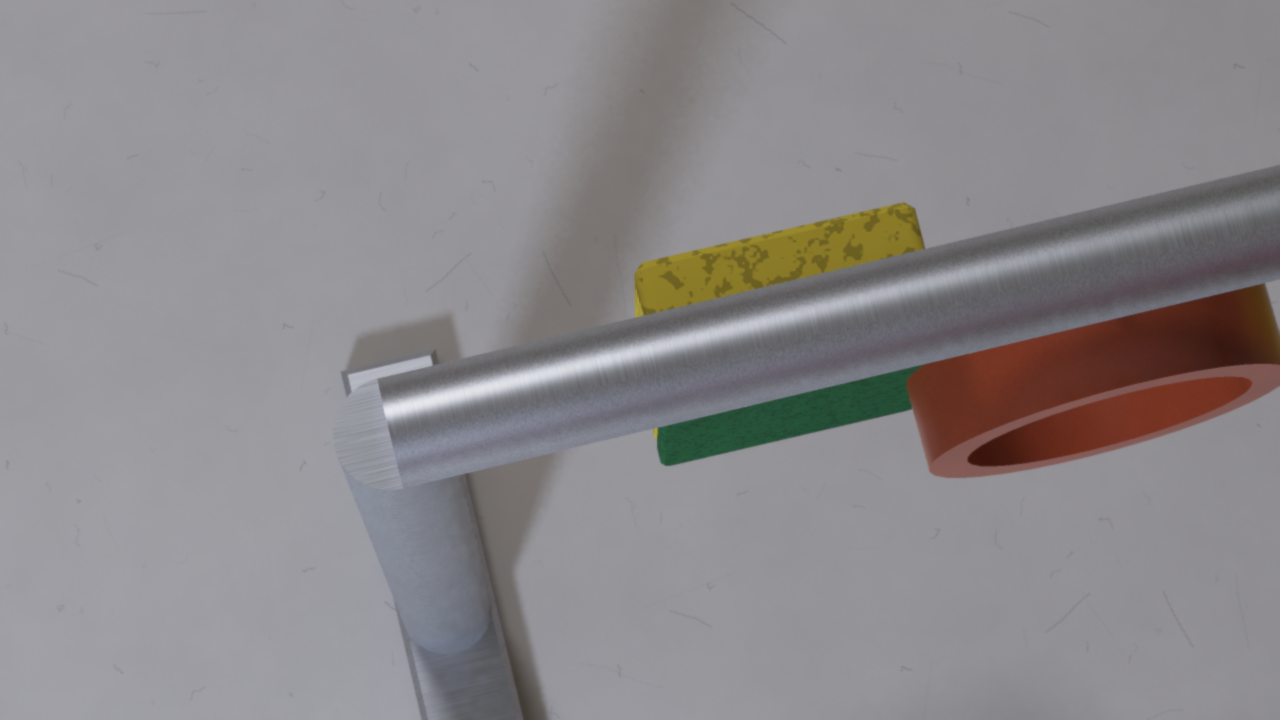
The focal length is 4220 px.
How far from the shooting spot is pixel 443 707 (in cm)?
127.6

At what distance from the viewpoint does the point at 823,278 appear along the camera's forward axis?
3.289 feet

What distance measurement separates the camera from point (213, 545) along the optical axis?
4.261 feet

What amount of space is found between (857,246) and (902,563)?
282 millimetres

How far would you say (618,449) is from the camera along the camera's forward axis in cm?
130.5

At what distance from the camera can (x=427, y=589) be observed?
1.153 metres

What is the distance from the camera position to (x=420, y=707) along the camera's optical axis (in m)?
1.278

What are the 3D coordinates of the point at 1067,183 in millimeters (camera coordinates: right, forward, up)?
(134, 1322, 55)

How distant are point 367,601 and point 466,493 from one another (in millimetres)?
45

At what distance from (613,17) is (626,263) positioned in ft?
0.262

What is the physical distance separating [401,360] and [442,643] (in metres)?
0.095

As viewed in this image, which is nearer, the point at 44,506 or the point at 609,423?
the point at 609,423

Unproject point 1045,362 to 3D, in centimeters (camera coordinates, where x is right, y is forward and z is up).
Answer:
(10.1, 104.8, -0.1)

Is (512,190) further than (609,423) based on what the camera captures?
Yes

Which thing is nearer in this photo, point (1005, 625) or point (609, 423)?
point (609, 423)

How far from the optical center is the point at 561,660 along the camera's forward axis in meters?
1.291

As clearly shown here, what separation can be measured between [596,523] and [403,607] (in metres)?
0.109

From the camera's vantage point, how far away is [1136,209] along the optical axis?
1.003 metres

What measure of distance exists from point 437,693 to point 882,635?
0.137 m

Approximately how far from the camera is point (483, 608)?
4.088 ft

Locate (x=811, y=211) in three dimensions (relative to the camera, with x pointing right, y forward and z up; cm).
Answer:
(5.4, 132.0, 4.6)
